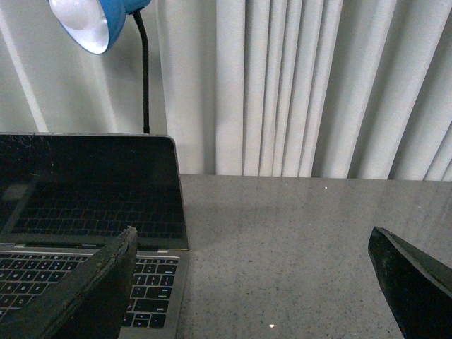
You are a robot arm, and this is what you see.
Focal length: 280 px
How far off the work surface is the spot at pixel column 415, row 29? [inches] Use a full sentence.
Relative to the work surface, the height of the spot at pixel column 415, row 29 is 11.7 inches.

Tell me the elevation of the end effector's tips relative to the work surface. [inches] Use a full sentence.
To bring its tips level with the work surface, the hand must descend 10.1 inches.

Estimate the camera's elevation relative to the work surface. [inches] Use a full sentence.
The lens's height over the work surface is 12.9 inches.

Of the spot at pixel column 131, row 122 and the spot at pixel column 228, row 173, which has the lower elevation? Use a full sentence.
Of the spot at pixel column 131, row 122 and the spot at pixel column 228, row 173, the spot at pixel column 228, row 173 is lower.

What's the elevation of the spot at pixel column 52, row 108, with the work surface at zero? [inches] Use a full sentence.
Relative to the work surface, the height of the spot at pixel column 52, row 108 is 5.7 inches.

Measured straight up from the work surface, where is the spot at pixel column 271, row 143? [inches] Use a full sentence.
The spot at pixel column 271, row 143 is 3.1 inches above the work surface.

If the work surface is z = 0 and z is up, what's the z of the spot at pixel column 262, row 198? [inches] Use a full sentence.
Relative to the work surface, the height of the spot at pixel column 262, row 198 is 0.0 inches.

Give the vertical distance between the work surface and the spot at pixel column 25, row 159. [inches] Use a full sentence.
The spot at pixel column 25, row 159 is 6.7 inches above the work surface.

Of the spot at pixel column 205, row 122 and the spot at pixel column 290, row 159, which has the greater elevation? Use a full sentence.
The one that's higher is the spot at pixel column 205, row 122.

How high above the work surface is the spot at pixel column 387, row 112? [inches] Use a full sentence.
Relative to the work surface, the height of the spot at pixel column 387, row 112 is 6.0 inches.

